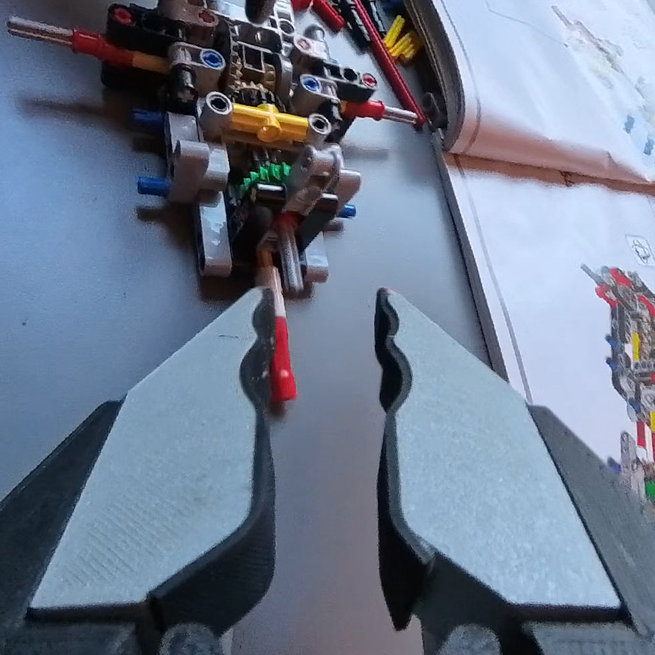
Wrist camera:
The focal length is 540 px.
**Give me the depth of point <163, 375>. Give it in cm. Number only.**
10.1

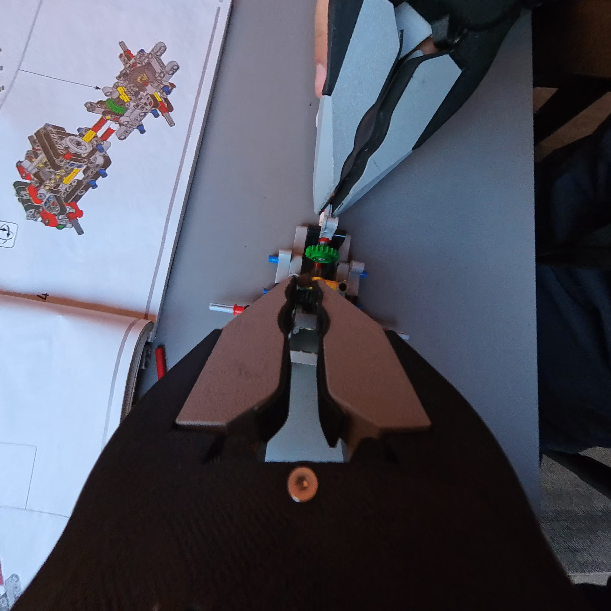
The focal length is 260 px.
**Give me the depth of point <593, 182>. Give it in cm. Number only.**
21.1

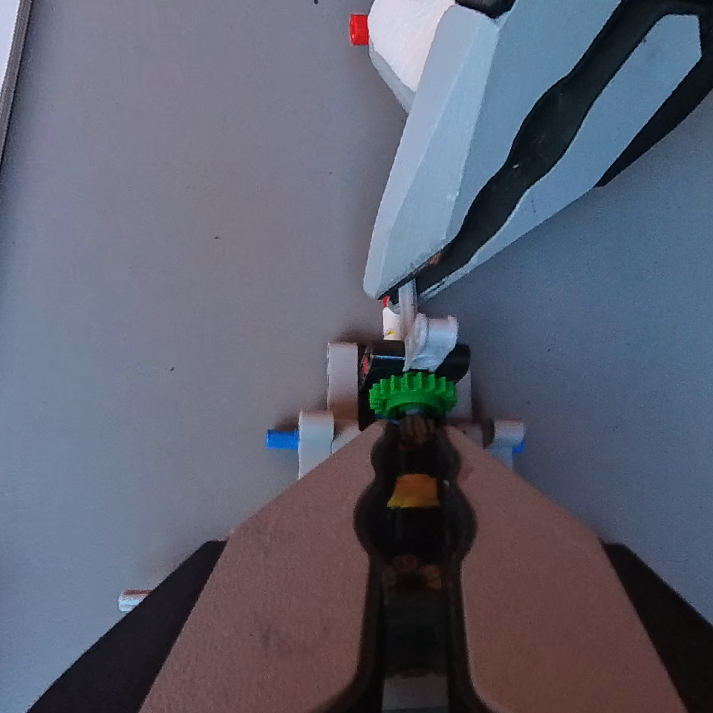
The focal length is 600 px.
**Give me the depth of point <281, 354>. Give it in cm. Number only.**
17.5

